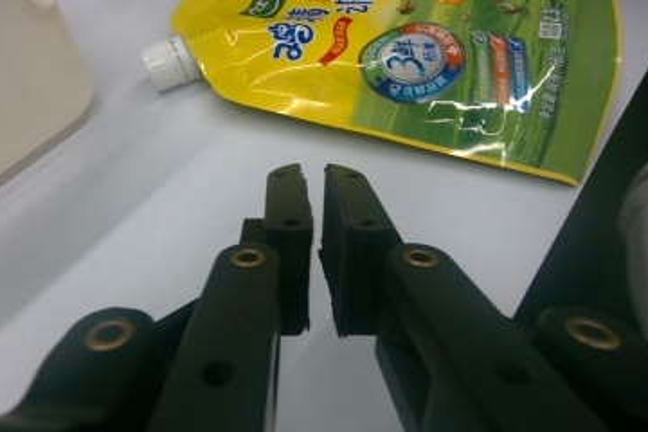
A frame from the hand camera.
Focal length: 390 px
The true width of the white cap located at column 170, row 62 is 0.020m.
